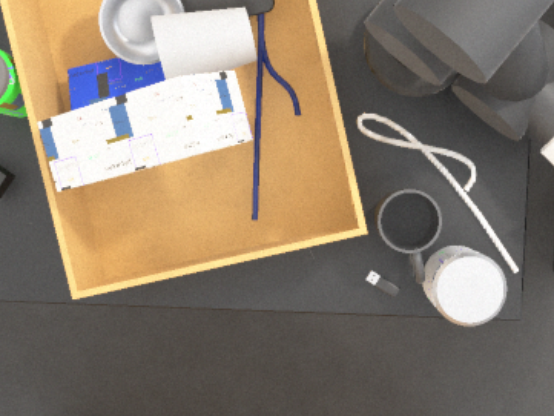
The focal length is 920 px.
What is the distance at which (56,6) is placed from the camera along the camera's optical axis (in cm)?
103.3

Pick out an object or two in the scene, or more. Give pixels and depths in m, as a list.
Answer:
- mug (408, 224): 1.016 m

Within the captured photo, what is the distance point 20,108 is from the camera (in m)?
0.980

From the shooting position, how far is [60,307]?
1.819 meters

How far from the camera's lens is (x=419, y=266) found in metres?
0.950

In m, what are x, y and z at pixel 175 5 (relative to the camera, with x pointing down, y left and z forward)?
(-0.210, 0.105, 0.975)

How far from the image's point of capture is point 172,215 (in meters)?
1.032

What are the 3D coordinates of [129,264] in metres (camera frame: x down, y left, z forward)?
(0.064, 0.165, 1.036)

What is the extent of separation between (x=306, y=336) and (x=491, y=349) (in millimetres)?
361

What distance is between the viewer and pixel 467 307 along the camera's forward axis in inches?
35.81

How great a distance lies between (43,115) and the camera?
94.8cm

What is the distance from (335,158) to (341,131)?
120 millimetres

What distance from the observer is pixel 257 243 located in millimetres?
1027
